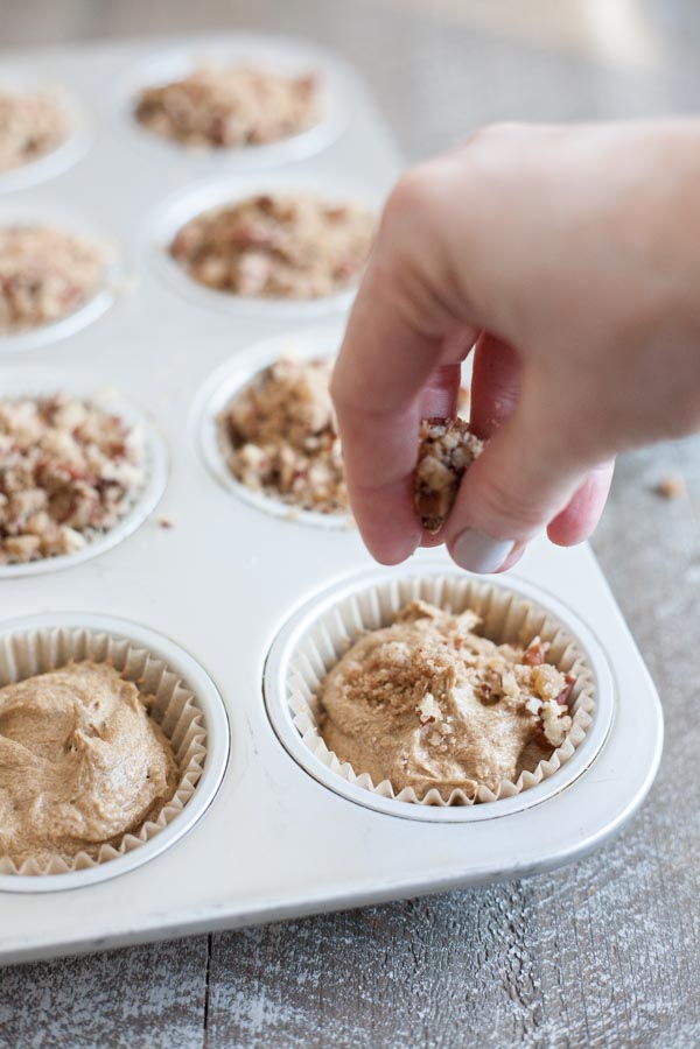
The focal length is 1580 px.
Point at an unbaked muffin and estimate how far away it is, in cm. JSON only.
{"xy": [442, 705], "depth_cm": 32.5}
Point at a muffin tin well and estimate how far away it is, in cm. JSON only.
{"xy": [379, 610], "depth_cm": 35.8}
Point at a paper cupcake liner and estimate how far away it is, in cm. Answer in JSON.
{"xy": [495, 627], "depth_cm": 35.7}
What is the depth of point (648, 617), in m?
0.386
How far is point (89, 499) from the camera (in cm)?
36.7
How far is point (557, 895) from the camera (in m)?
0.321
